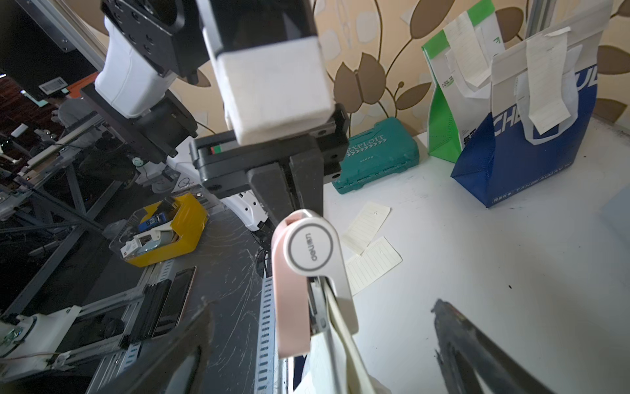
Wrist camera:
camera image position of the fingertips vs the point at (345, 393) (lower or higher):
higher
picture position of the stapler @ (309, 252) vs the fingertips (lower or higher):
higher
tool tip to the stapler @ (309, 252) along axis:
3 centimetres
